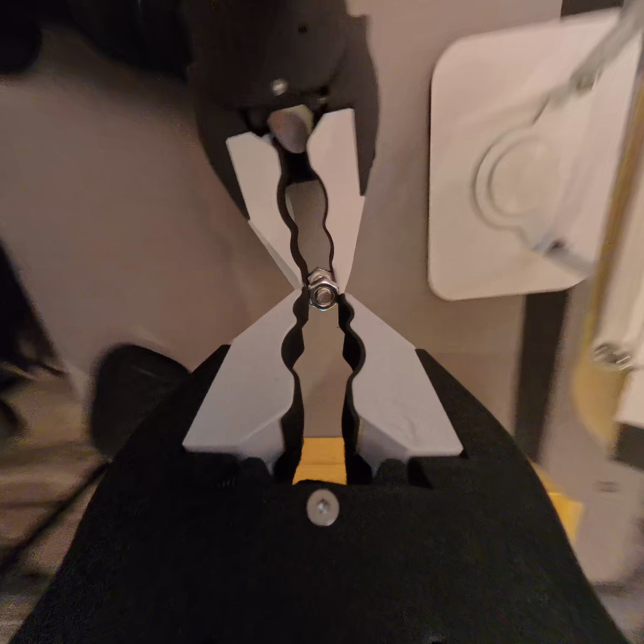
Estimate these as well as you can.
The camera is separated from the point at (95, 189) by 28.0 cm.
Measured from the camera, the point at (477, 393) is 33.9 cm away.
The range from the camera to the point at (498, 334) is 31.3 cm.
